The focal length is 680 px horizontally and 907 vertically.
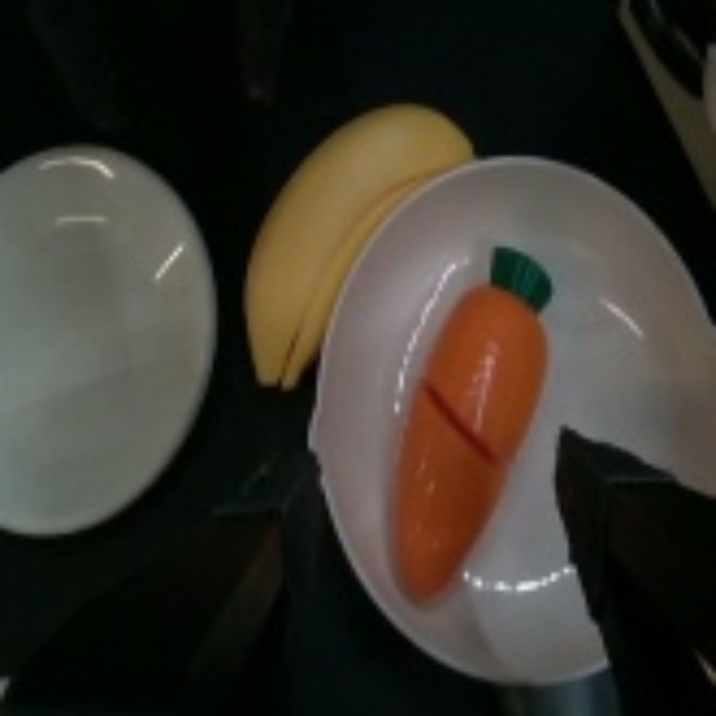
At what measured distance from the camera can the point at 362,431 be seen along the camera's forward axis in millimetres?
212

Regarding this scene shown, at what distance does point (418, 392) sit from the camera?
0.203m

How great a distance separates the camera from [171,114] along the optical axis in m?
0.262

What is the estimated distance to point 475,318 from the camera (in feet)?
0.658

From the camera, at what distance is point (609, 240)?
21.1cm

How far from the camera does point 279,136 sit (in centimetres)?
25.5

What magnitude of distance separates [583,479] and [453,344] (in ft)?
0.257

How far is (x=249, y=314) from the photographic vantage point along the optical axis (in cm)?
22.2

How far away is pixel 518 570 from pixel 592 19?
0.514 ft

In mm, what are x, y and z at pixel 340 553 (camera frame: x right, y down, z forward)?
(-5, 46, 214)

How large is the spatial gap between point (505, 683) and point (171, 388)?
127mm

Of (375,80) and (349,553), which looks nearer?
(349,553)

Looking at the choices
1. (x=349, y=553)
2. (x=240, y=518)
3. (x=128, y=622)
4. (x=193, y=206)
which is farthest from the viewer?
(x=193, y=206)

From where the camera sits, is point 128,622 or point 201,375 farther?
point 201,375

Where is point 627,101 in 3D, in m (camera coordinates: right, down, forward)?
(0.097, -0.069, 0.242)

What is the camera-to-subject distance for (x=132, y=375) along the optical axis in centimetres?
23.3

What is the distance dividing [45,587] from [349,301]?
0.392ft

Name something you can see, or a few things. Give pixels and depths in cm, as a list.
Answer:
- carrot (479, 414): 19.3 cm
